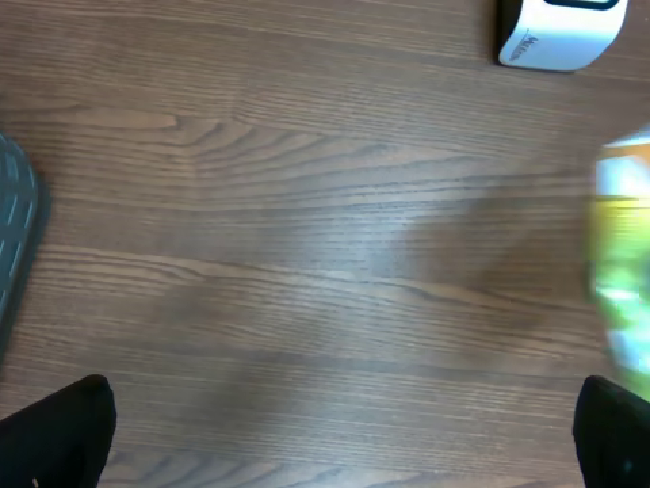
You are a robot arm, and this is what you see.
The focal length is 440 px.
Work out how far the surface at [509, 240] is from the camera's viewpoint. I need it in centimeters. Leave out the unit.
39.6
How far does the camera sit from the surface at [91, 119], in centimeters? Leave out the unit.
38.2
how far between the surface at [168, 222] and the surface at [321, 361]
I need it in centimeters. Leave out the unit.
17.6
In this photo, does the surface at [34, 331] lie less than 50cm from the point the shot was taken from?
Yes.
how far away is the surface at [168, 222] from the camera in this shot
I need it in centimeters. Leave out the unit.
37.8
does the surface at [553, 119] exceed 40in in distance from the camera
No.
